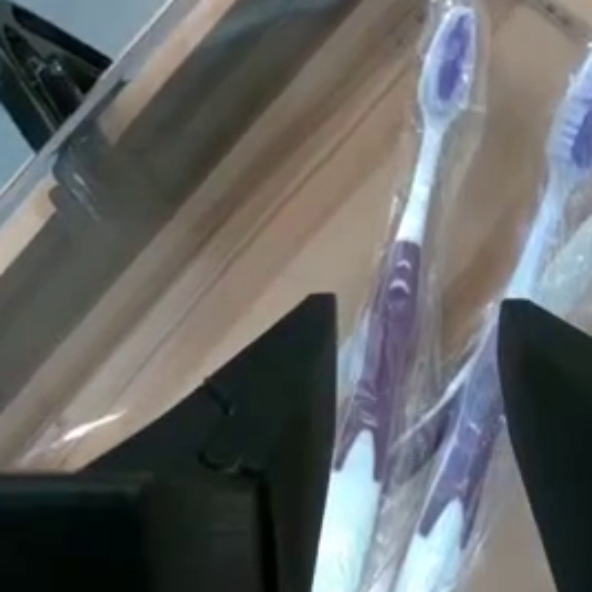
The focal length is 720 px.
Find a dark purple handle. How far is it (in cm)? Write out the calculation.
Position in the image: (376, 400)
Edges: (369, 429), (414, 243)
Apparent span = √((414 - 369)² + (429 - 243)²) = 191 px
Actual span ≈ 4.8 cm
Distance = focal length × actual span / apparent span = 720 × 4.8 / 191 = 18.1 cm
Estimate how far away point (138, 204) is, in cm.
19.5
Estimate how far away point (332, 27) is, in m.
0.199
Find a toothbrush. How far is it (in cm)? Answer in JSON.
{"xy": [389, 325], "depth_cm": 17.8}
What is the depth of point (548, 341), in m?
0.089
